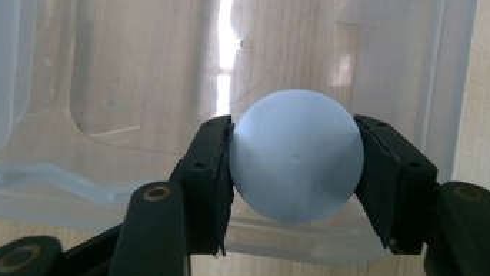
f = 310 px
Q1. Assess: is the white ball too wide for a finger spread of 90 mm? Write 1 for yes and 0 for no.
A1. 0

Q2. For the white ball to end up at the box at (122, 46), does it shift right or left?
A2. left

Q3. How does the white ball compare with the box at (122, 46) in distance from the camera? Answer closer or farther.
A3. closer

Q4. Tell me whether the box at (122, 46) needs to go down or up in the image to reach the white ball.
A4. down

